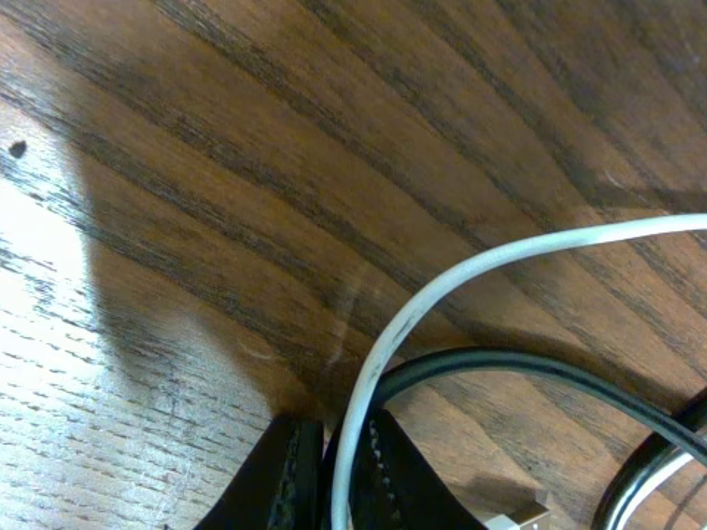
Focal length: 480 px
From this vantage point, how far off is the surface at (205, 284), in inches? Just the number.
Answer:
3.0
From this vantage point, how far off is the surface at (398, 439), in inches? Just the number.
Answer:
3.0
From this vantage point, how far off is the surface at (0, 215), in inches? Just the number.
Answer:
2.6
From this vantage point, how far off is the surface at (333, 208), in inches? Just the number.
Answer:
3.0
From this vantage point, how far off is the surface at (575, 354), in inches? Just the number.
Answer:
4.1
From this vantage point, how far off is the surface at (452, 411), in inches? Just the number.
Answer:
4.1
